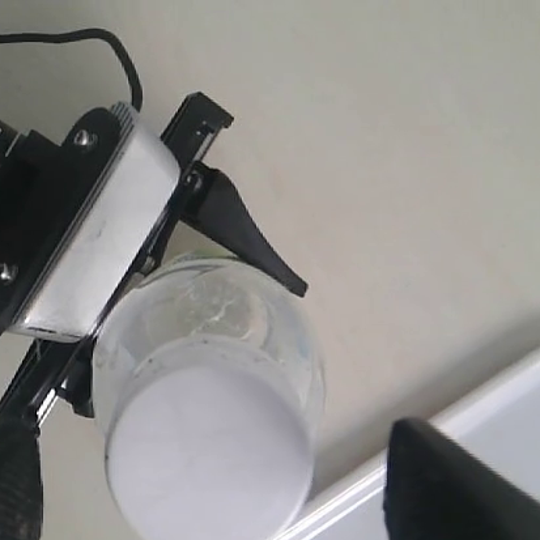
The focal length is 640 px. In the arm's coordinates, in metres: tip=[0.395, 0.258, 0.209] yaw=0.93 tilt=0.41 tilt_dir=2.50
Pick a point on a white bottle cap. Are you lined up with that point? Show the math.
White bottle cap: at (207, 462)
Where the gripper would land: (217, 469)
Error right in the image ≈ -0.002 m
Error up in the image ≈ 0.003 m
Image right, in the arm's axes = (cos(yaw), sin(yaw)) = (cos(0.93), sin(0.93)) = (0.598, 0.802)
Image up, in the arm's axes = (-sin(yaw), cos(yaw)) = (-0.802, 0.598)
Move = error right * image right + error up * image up = -0.002 * (0.598, 0.802) + 0.003 * (-0.802, 0.598) = (-0.004, 0.000) m
Goal = tip + move = (0.395, 0.258) + (-0.004, 0.000) = (0.391, 0.258) m
Distance to move = sqrt((-0.004)^2 + 0.000^2) = 0.004 m
Lined up (within 0.02 m)? 0.004 < 0.02, so yes
